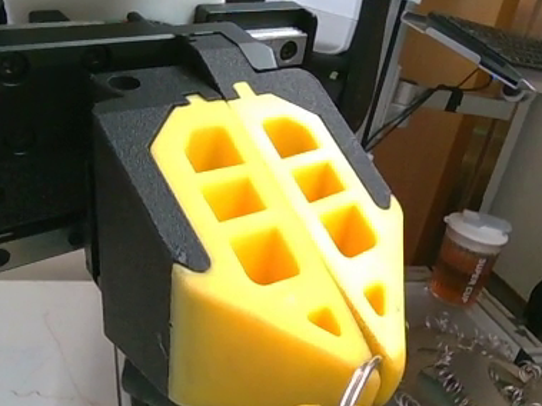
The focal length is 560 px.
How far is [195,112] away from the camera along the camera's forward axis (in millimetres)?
113

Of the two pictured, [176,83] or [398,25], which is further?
[398,25]

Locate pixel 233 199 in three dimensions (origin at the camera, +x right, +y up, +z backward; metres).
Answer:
(-0.007, 0.001, -0.106)

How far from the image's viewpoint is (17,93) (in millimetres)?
113

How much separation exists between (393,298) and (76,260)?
0.681 metres

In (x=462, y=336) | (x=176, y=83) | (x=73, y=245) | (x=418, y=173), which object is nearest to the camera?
(x=176, y=83)

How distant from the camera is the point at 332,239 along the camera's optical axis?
0.112m

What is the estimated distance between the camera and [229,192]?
0.105 m

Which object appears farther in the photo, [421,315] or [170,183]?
[421,315]

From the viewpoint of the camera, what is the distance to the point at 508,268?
8.490ft

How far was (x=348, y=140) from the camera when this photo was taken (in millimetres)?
123

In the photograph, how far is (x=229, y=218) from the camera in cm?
10.7

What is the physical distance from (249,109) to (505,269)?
2756 mm

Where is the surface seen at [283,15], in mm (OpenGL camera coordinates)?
(4, 53, -161)

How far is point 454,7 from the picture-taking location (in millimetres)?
888

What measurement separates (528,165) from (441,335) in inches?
80.05

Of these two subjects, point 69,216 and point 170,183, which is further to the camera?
point 69,216

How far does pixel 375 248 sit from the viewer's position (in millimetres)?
107

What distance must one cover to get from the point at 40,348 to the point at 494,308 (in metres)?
0.642

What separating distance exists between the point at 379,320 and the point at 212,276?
0.031 meters

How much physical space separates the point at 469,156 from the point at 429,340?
20.30 inches

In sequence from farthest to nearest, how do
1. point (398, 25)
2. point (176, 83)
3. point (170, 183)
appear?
point (398, 25) > point (176, 83) > point (170, 183)

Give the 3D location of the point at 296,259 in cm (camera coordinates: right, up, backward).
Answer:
(0.5, -1.0, -9.9)
